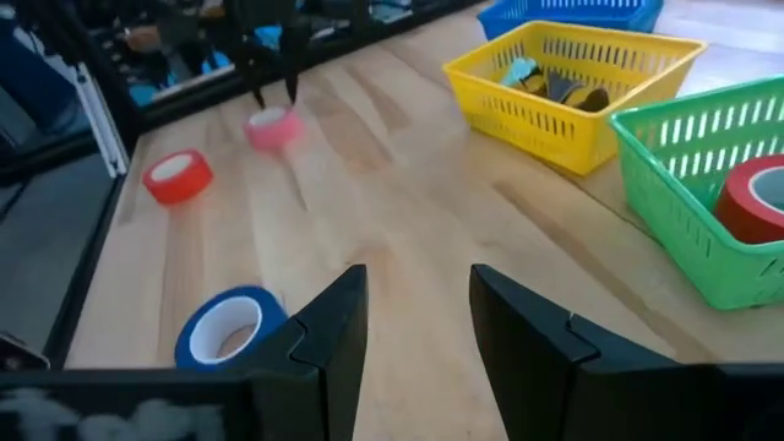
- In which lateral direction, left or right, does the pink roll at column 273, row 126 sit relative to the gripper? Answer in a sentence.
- Compared with the jaws, the pink roll at column 273, row 126 is off to the left.
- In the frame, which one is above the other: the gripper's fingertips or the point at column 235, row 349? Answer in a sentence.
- In the frame, the gripper's fingertips are above the point at column 235, row 349.
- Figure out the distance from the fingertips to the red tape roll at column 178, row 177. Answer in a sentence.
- The gap between the jaw tips and the red tape roll at column 178, row 177 is about 35.1 centimetres.
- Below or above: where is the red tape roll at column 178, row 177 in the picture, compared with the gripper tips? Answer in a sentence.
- The red tape roll at column 178, row 177 appears above the gripper tips in the picture.
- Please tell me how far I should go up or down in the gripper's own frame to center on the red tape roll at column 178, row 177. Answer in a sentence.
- In the end effector's frame, the vertical correction needed to align with the red tape roll at column 178, row 177 is 4.1 centimetres down.
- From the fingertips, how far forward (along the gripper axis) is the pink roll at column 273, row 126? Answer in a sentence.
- In the gripper's forward direction, the gap from the tips to the pink roll at column 273, row 126 measures 33.1 centimetres.
